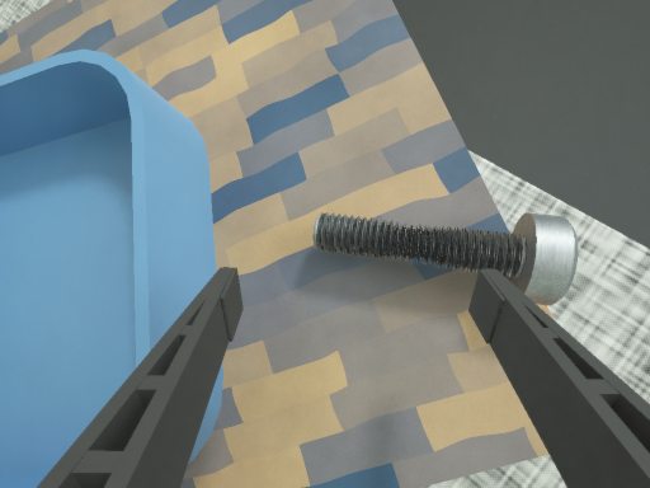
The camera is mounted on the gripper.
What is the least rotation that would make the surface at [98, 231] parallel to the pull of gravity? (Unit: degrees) 90 degrees
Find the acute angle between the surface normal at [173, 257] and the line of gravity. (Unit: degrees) 90 degrees
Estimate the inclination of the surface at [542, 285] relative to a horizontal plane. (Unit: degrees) 41 degrees
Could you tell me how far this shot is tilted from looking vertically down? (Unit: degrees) 17 degrees
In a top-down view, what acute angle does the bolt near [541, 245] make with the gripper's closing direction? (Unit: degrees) 9 degrees
